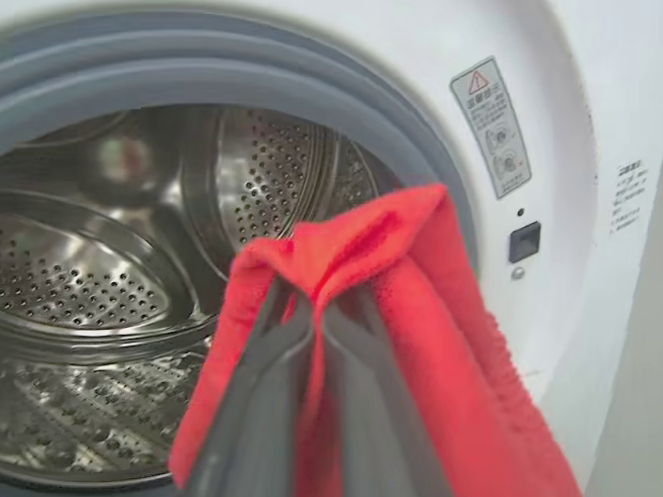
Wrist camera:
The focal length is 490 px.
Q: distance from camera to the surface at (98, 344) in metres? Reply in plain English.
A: It's about 0.633 m away.
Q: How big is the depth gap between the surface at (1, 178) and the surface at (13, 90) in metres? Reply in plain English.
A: That's about 0.340 m.
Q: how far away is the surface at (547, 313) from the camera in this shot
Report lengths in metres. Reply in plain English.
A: I'd estimate 0.341 m.
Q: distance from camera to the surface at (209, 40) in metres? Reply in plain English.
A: The surface at (209, 40) sits about 0.172 m away.
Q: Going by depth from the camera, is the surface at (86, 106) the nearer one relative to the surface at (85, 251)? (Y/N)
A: Y
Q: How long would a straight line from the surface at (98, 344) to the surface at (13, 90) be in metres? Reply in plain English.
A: They're about 0.545 m apart.
